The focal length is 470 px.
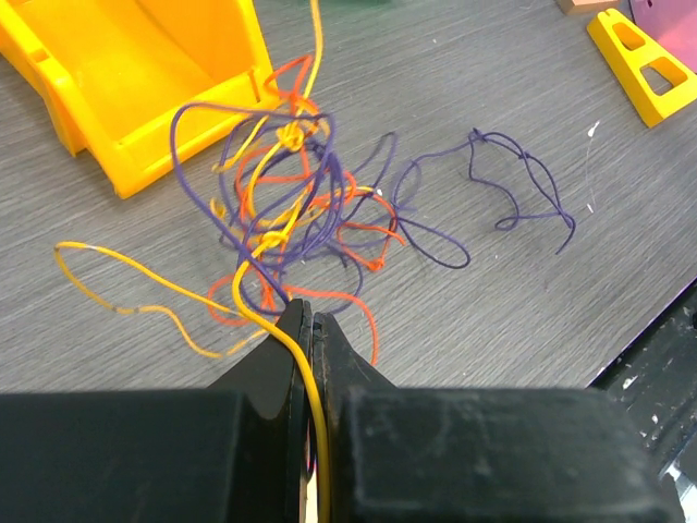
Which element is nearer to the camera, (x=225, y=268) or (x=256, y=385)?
(x=256, y=385)

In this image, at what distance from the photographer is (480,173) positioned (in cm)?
37.5

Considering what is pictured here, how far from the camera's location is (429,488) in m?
0.031

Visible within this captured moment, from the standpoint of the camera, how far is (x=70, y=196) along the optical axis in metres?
0.266

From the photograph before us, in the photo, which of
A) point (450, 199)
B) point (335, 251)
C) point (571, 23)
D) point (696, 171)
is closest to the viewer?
point (335, 251)

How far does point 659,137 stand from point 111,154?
482mm

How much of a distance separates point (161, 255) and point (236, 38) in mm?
138

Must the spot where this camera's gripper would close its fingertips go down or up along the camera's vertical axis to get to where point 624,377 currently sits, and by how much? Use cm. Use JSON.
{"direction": "down", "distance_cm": 6.4}

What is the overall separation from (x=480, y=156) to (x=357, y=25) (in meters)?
0.151

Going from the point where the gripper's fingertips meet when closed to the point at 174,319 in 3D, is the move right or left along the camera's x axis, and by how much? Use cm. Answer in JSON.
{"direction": "left", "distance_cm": 8.6}

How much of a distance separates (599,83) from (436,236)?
10.68 inches

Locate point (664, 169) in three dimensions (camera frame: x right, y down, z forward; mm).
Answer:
(291, -85, 448)

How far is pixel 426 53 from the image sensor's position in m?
0.407

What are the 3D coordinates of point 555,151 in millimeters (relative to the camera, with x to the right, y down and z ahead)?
(176, -93, 410)

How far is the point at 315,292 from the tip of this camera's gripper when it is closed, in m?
0.145

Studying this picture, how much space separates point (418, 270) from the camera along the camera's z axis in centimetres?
32.3

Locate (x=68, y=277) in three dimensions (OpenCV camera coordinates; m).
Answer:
(-0.155, 0.009, 0.250)

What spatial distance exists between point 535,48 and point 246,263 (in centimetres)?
36.2

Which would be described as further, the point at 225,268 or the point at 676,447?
the point at 676,447

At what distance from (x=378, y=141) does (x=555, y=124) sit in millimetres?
178

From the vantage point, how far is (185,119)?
263mm

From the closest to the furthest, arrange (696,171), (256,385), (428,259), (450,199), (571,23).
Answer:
(256,385) < (428,259) < (450,199) < (696,171) < (571,23)

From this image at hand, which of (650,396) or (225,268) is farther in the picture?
(650,396)

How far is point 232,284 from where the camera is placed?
10.88 inches

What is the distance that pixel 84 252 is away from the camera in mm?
257

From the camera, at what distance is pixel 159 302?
26.1cm

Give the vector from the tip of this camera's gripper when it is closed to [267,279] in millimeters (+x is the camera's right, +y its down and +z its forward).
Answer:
(-37, -8, 132)
